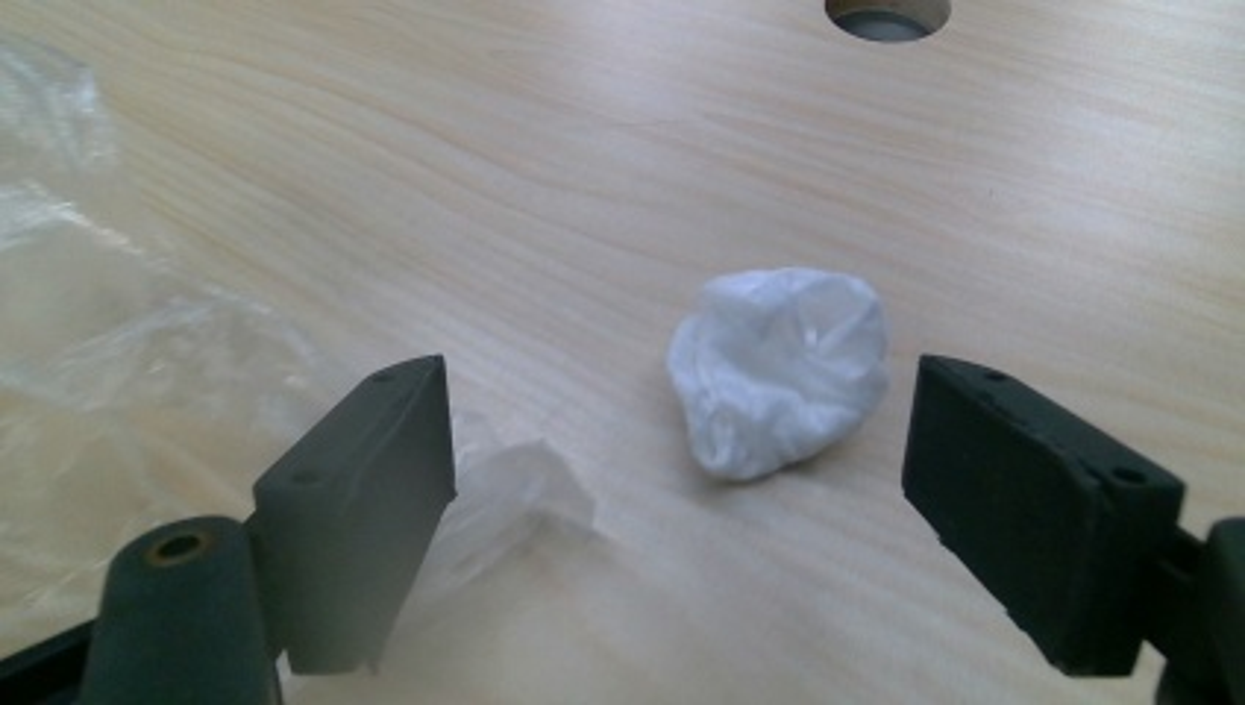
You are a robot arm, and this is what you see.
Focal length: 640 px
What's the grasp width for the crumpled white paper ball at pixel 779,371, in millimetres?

52 millimetres

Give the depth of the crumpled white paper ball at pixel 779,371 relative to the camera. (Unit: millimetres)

159 millimetres

